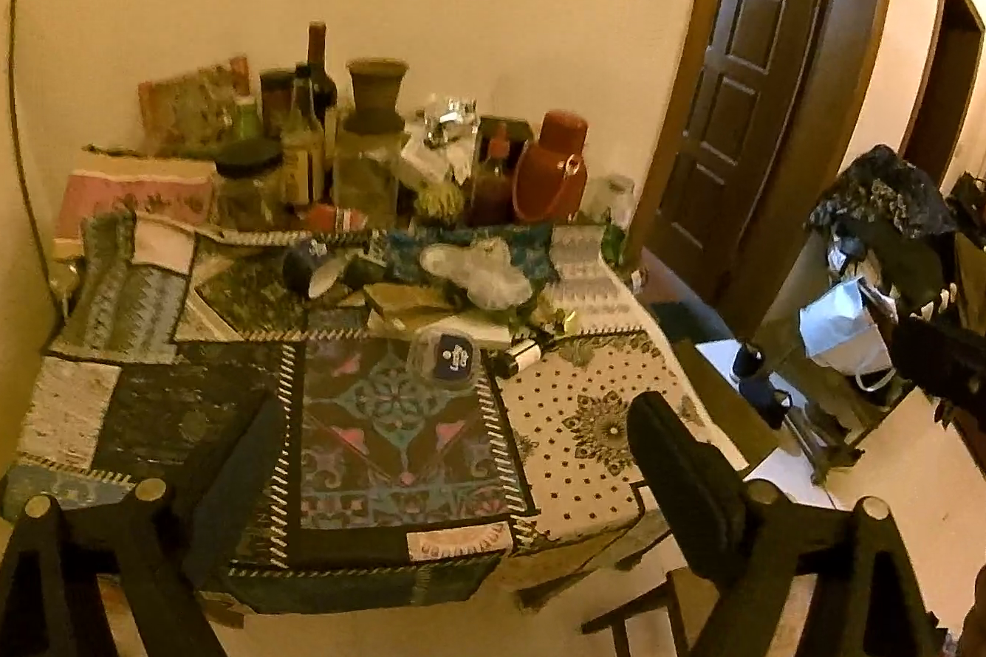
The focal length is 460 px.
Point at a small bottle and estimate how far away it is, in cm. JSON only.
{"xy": [493, 181], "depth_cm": 64.5}
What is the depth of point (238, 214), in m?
0.529
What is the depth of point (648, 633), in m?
0.761
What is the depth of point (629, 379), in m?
0.475
